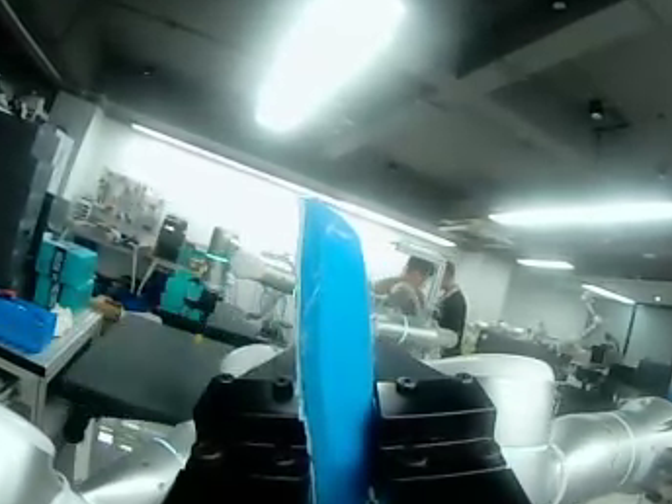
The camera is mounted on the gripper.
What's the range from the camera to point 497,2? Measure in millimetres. About 1838 mm.
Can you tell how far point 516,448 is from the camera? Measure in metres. About 0.318 m.
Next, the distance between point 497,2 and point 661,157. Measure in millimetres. About 2230 mm.
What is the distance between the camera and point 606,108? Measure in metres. About 2.445 m.
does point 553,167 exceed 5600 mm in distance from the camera No.
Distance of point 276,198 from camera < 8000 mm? Yes.
